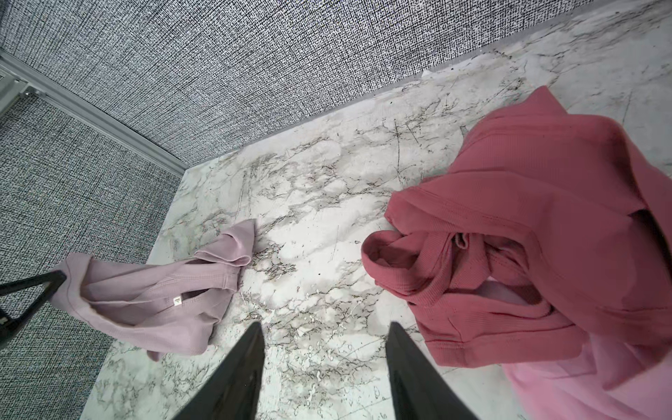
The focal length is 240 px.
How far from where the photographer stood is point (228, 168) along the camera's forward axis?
0.645 metres

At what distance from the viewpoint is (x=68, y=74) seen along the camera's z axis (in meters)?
0.559

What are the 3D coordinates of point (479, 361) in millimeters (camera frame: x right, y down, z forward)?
(131, 127, 200)

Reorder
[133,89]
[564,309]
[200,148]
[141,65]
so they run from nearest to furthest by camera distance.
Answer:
[564,309]
[141,65]
[133,89]
[200,148]

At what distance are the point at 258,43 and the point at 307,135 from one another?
0.604ft

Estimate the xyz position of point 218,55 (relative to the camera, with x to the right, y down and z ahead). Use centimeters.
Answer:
(-22.3, -28.4, 48.4)

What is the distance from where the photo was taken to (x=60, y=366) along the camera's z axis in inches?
21.73

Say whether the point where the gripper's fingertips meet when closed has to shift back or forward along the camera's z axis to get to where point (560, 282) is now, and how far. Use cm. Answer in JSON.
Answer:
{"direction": "forward", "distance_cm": 6.2}

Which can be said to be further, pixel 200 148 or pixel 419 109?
pixel 200 148

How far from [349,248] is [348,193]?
0.295 feet

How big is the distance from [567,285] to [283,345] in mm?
319

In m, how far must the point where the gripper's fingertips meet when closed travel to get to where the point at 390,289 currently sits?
0.163

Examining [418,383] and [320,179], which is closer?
[418,383]

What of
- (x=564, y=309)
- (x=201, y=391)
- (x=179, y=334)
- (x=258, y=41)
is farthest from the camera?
(x=258, y=41)

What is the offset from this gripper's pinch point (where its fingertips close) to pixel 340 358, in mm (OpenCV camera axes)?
(18, 131, 197)

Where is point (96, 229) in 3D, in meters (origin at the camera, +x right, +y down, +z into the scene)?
(-0.625, 0.069, 0.638)

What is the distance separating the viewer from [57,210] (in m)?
0.583

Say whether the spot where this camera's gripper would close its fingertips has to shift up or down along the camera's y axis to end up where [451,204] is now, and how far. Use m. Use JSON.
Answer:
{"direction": "up", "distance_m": 0.049}

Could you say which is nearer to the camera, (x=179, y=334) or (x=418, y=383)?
(x=418, y=383)

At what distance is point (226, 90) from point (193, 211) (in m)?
0.315

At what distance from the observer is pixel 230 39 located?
0.454m

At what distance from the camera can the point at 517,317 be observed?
17.8 centimetres

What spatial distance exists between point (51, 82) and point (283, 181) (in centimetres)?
64.0

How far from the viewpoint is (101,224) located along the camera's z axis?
648mm

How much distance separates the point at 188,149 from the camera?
29.86 inches

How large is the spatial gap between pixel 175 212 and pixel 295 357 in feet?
1.888

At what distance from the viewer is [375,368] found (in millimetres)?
267
